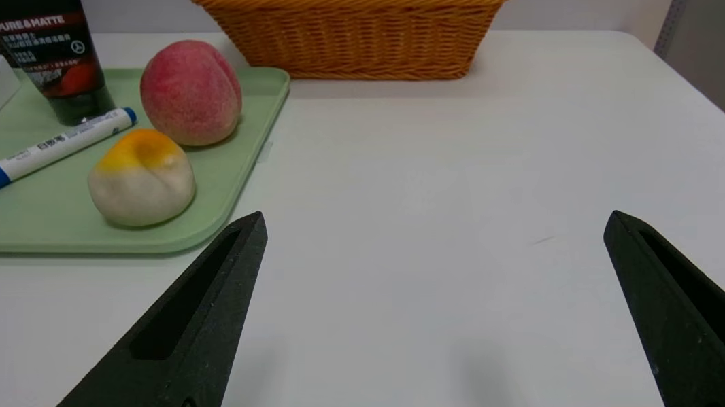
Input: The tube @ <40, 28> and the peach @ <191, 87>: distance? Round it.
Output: 14 cm
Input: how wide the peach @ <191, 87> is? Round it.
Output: 7 cm
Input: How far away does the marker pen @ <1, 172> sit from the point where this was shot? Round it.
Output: 31 cm
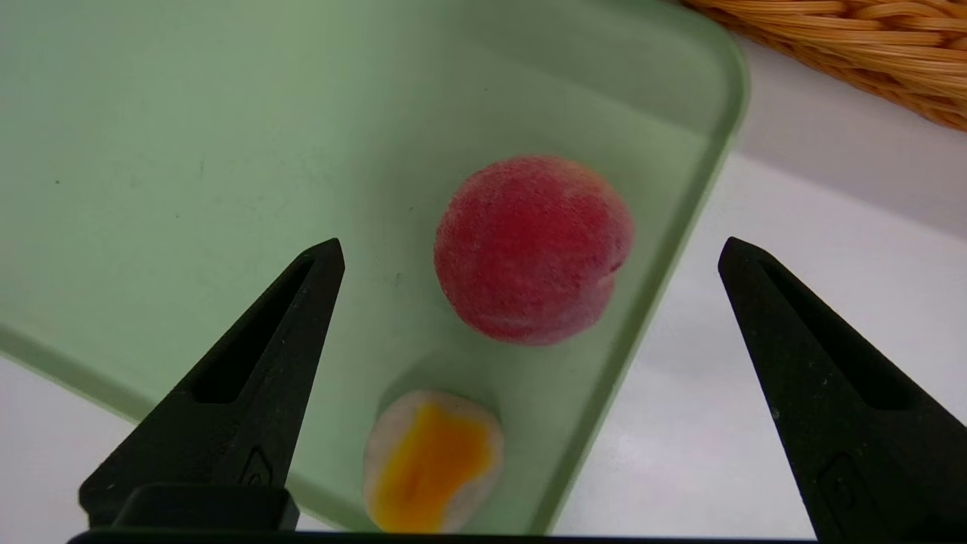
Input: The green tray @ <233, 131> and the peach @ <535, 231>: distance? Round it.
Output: 17 cm
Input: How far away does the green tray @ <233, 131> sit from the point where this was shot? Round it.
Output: 23 cm
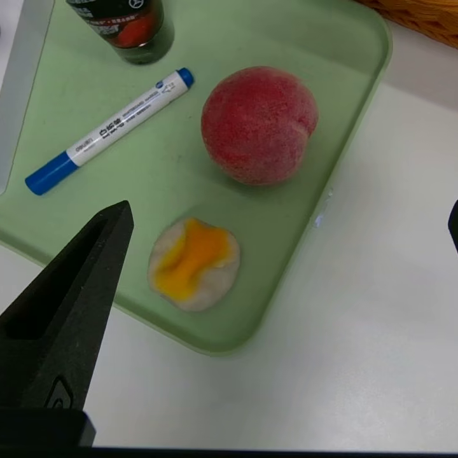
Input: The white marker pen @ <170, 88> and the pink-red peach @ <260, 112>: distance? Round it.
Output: 10 cm
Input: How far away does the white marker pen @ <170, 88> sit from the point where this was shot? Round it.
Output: 30 cm
